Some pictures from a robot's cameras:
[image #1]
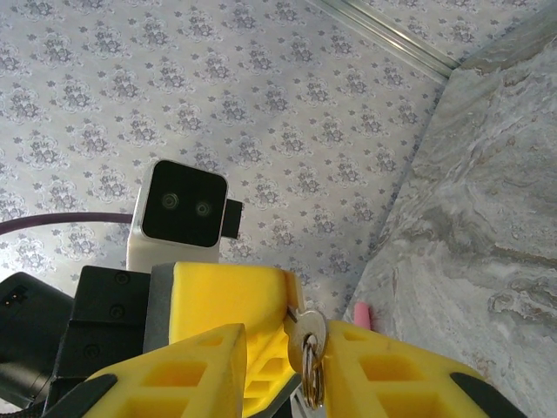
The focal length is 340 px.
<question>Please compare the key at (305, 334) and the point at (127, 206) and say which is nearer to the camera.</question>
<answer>the key at (305, 334)</answer>
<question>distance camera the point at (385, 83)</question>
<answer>693 millimetres</answer>
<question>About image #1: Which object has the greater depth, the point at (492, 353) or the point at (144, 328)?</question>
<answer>the point at (492, 353)</answer>
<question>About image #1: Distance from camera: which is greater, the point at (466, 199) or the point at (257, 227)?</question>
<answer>the point at (257, 227)</answer>
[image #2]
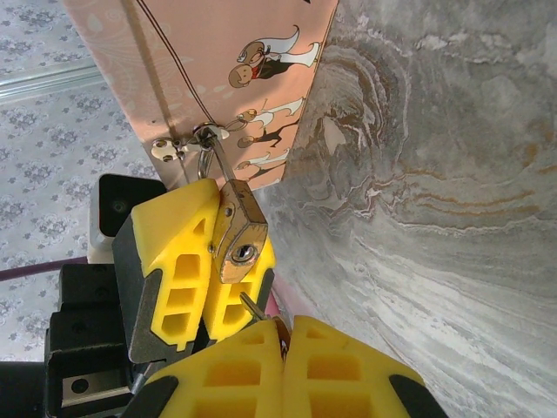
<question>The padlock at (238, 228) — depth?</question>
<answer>111 millimetres</answer>
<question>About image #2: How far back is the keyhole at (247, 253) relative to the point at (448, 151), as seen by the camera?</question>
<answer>22 millimetres</answer>
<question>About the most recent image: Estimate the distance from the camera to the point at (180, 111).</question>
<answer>147 millimetres</answer>
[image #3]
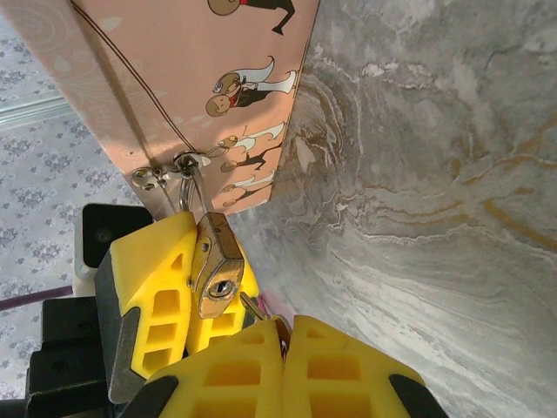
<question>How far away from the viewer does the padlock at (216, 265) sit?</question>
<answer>108 millimetres</answer>
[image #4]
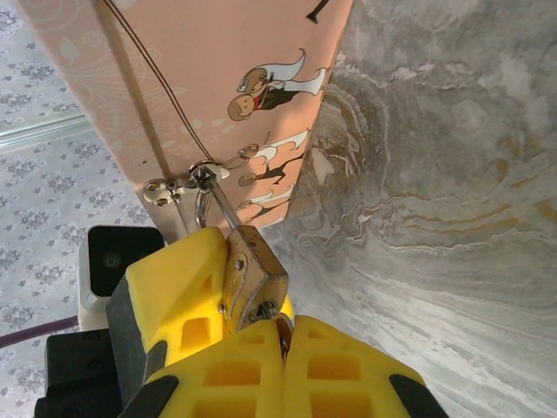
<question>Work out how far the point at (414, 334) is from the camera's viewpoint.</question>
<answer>137 millimetres</answer>
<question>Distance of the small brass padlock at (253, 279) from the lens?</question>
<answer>95 millimetres</answer>
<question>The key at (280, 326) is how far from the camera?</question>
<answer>85 millimetres</answer>
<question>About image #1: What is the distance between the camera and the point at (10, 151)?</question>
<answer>560 millimetres</answer>
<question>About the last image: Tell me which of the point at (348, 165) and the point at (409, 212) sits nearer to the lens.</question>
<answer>the point at (409, 212)</answer>
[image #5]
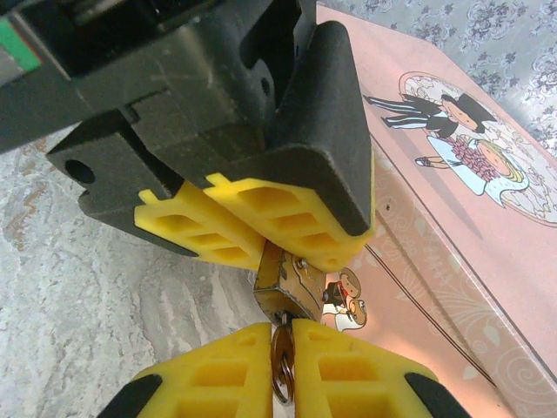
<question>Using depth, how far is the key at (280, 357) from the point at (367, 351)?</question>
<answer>22 millimetres</answer>
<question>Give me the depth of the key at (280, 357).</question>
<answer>82 millimetres</answer>
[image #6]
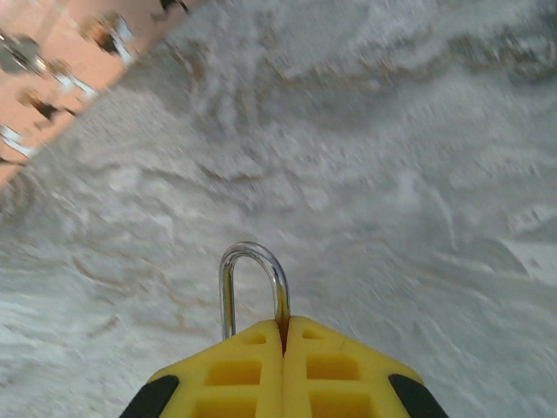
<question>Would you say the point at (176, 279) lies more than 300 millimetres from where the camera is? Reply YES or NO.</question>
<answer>NO</answer>
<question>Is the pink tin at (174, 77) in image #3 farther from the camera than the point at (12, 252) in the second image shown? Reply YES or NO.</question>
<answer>NO</answer>
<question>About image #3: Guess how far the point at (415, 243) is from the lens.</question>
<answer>106 millimetres</answer>
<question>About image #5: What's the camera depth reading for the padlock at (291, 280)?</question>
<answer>86 millimetres</answer>
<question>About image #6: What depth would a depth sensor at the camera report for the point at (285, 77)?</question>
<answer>196 millimetres</answer>
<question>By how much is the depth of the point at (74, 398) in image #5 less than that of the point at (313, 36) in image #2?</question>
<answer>23 millimetres</answer>
